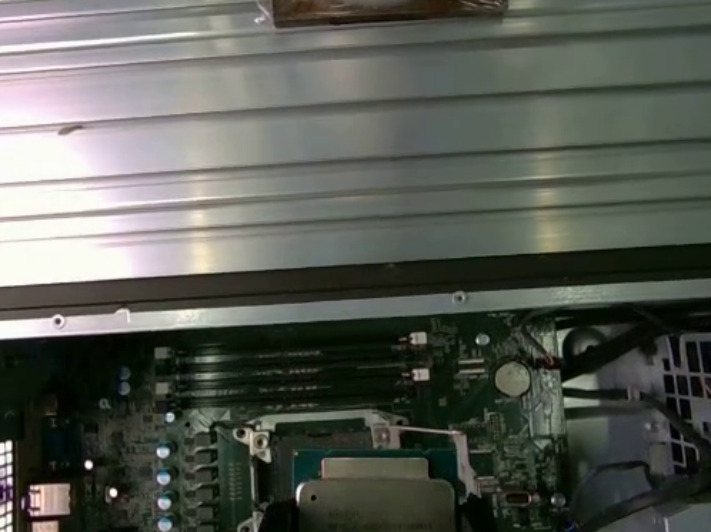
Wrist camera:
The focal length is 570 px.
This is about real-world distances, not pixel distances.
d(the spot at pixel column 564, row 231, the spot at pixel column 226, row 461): 10.2 inches.
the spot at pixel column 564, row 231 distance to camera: 14.8 inches.
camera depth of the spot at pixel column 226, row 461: 12.8 inches.
